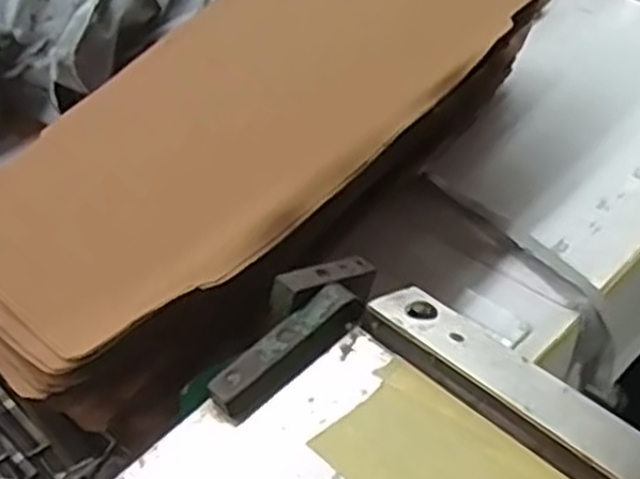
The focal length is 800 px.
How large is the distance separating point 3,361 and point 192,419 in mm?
129

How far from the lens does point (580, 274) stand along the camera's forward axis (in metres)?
0.54

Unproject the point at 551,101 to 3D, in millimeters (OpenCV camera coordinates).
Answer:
(191, -114, 671)

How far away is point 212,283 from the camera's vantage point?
0.41m

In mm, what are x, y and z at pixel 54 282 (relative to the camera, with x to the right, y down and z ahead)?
(-146, 24, 429)

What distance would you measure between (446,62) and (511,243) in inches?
5.28

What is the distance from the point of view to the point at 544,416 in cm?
32.9

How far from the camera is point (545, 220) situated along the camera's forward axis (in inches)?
22.66

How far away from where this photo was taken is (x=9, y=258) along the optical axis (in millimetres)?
440

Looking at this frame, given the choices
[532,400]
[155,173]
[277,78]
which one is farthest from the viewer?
[277,78]

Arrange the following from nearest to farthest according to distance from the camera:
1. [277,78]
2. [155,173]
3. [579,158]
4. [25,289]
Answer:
1. [25,289]
2. [155,173]
3. [277,78]
4. [579,158]

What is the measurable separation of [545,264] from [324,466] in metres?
0.26

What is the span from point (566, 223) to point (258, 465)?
319mm

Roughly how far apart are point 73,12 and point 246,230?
13.81 inches

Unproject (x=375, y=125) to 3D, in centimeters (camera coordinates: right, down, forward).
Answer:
(3.3, -7.0, 49.0)

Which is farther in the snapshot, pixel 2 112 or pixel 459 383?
pixel 2 112

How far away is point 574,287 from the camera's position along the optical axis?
52.5 centimetres

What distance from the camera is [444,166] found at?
2.029 ft

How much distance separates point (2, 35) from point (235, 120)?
31.0 cm

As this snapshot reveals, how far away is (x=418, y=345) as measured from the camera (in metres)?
0.37

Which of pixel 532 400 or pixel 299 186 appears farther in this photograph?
pixel 299 186

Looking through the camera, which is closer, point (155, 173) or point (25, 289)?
point (25, 289)

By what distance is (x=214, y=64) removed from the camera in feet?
1.73
